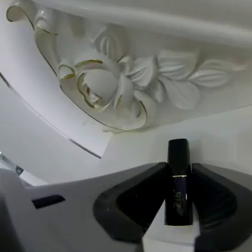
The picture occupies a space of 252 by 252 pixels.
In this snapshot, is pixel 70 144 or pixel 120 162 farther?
pixel 70 144

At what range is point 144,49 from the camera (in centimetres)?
8.5

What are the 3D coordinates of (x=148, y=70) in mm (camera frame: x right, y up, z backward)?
(17, 49, -98)

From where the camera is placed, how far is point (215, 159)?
88 mm

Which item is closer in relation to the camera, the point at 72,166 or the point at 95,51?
the point at 95,51

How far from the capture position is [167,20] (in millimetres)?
50

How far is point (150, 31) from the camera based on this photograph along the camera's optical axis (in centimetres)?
6.8

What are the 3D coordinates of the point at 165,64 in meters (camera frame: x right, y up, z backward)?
(0.029, 0.051, -0.087)

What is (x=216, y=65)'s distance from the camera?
0.064 m

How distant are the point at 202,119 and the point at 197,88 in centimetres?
4.5

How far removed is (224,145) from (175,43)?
101mm

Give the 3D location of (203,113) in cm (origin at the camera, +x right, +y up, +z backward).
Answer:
(8.3, 1.3, -11.0)

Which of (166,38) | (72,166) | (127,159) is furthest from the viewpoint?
(72,166)

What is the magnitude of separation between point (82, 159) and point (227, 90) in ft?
2.473

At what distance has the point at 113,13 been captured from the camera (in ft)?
0.204

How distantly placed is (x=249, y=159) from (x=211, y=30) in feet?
0.343

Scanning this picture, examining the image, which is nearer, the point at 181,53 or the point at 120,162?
the point at 181,53

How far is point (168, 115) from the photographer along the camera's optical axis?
0.446ft

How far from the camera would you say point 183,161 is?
0.327ft

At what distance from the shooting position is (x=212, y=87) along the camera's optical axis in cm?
8.1

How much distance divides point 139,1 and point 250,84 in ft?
0.353

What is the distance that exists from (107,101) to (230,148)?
0.131m

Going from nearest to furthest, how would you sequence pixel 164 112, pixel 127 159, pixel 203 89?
pixel 203 89 → pixel 164 112 → pixel 127 159
